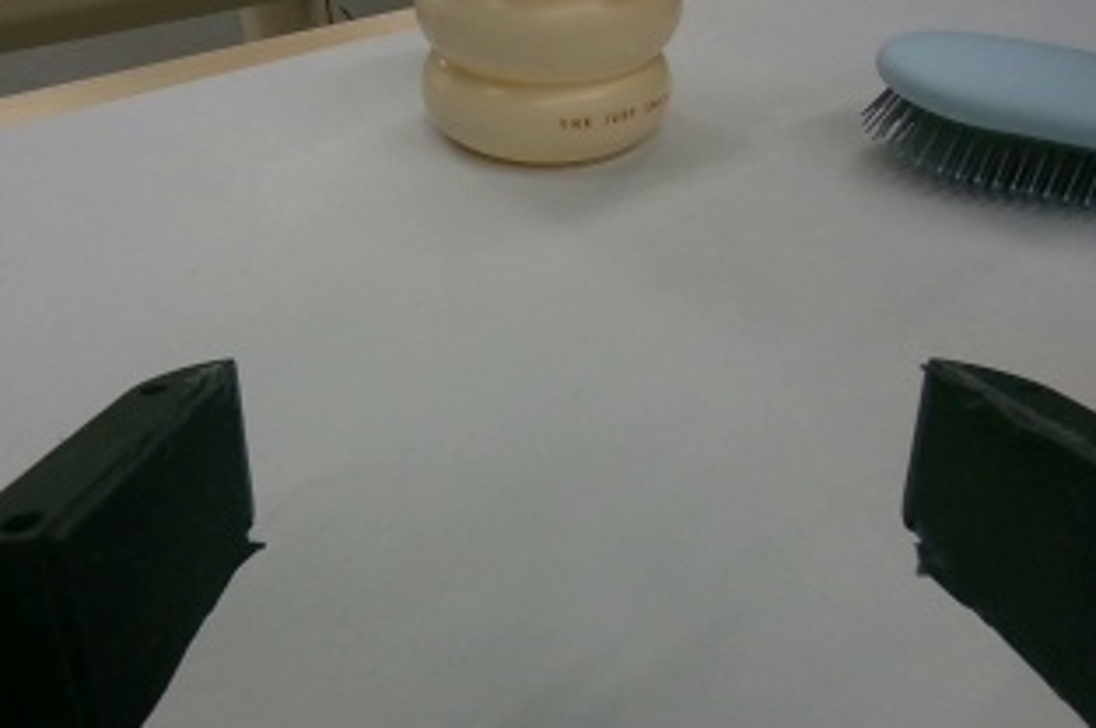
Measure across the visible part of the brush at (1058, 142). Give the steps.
Actual size ≈ 5.4 cm
Edge pixels: (1049, 199), (1074, 51)
Size in pixels = √((1074 − 1049)² + (199 − 51)²) = 150 px
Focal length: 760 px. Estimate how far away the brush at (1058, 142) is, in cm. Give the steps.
Distance from the camera = focal length × actual size ÷ size in pixels = 760 × 5.4 ÷ 150 = 27.4 cm
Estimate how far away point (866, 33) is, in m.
0.422
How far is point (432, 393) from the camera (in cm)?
20.6
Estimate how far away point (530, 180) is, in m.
0.295
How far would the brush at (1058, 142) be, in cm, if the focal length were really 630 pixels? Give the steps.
Distance from the camera = focal length × actual size ÷ size in pixels = 630 × 5.4 ÷ 150 = 22.7 cm
